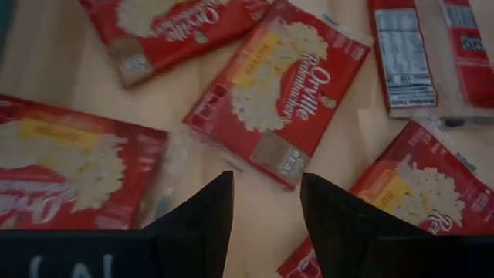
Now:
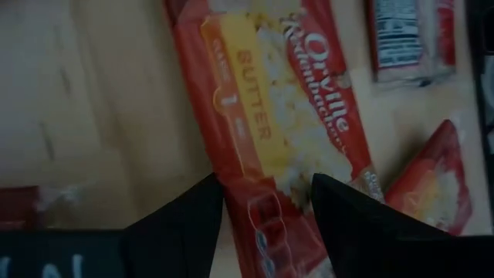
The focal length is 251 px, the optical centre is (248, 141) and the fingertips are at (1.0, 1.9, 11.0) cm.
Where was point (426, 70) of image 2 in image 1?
[447, 111]
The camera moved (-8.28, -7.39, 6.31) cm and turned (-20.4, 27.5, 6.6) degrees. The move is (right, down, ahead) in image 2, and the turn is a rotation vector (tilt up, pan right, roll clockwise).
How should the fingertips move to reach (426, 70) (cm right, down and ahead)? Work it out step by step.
Match in image 1: (447, 111)
Lens distortion: small
With the camera's turn undone = (447, 111) rotated by (20.4, -27.5, -6.6) degrees = (298, 14)
Shift in x = 298 - 426 = -128 px
Pixels from centre = 298 - 248 = 50 px
Depth = (focal length * move right - pixels from centre * move ahead) / shift = (251 * (-8.28) - 50 * 6.31) / (-128) = (-2078.28 - 315.5) / (-128) = -2393.78 / (-128) = 18.7 cm
Right of the camera ≈ 13.4 cm
Down from the camera ≈ -5.4 cm
From the fingertips = (right, down, depth) - fingertips = (13.4, -5.4, 18.7) - (1.0, 1.9, 11.0) = (12.4, -7.3, 7.7) cm
Would the fingertips close on that exact spot? no
